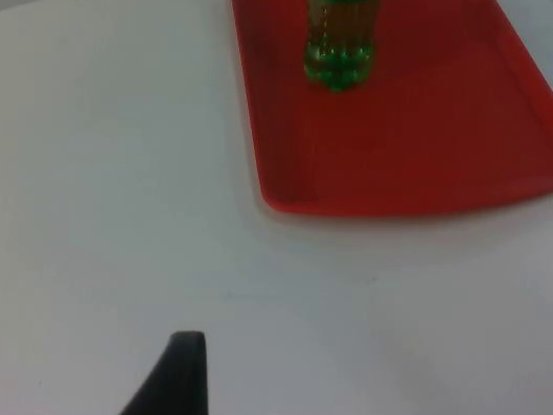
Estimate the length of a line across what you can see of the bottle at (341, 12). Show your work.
Physical span: about 5.6 cm
Endpoints: (309, 11), (377, 14)
Span in the image = sqrt((377 - 309)^2 + (14 - 11)^2) = 68 px
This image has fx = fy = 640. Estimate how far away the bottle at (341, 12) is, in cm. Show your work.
Distance from the camera = focal length * physical span / span in the image = 640 * 5.6 / 68 = 52.7 cm
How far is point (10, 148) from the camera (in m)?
0.57
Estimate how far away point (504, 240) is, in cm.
47.1
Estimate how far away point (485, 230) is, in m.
0.48
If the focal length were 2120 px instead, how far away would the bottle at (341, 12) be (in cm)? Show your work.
Distance from the camera = focal length * physical span / span in the image = 2120 * 5.6 / 68 = 174.6 cm
